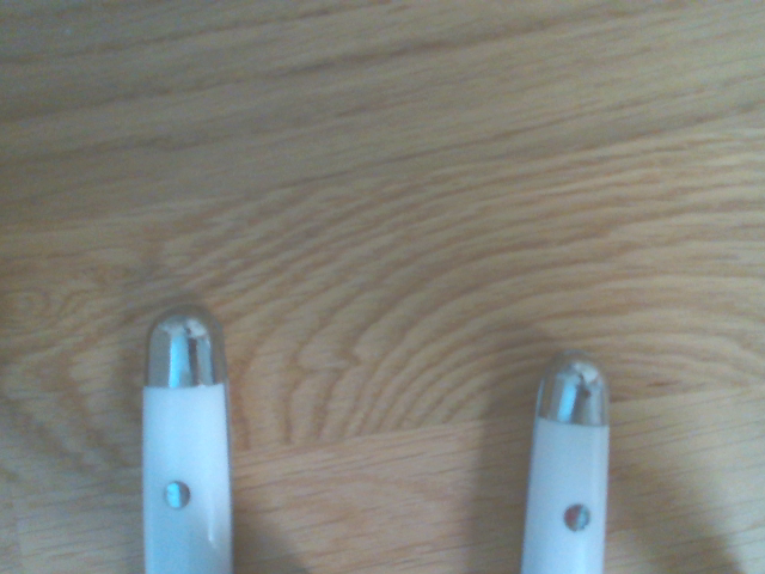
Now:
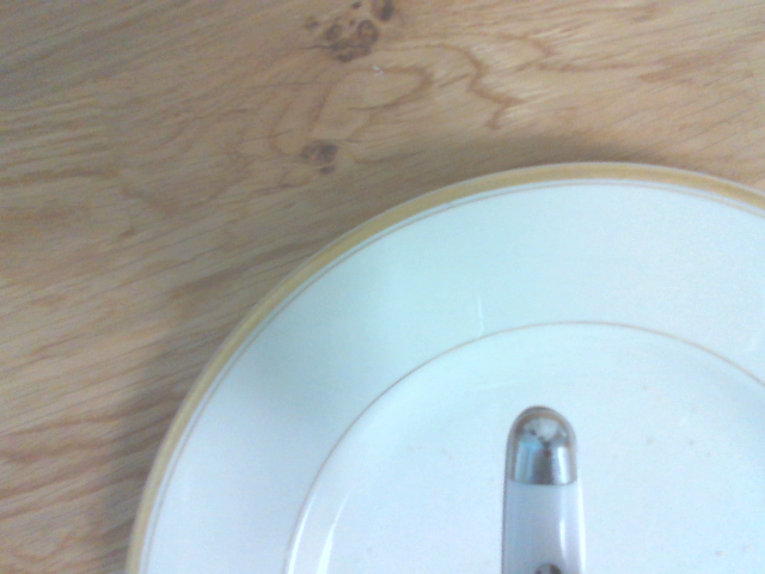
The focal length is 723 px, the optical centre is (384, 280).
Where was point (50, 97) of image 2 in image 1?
out of view
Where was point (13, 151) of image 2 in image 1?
out of view
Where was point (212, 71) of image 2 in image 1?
out of view
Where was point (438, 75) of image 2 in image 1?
out of view
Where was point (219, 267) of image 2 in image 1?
out of view
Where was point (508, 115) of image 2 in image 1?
out of view
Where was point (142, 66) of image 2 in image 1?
out of view
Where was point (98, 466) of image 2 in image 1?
out of view
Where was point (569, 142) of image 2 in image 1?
out of view
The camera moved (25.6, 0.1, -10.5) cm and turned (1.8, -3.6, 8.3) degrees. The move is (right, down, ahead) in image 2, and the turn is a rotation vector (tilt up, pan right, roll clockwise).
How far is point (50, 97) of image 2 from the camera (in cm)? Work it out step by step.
In image 1: out of view, so can't triangulate
Depth ≈ 24.5 cm
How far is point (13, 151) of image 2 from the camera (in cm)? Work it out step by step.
In image 1: out of view, so can't triangulate
Depth ≈ 24.5 cm
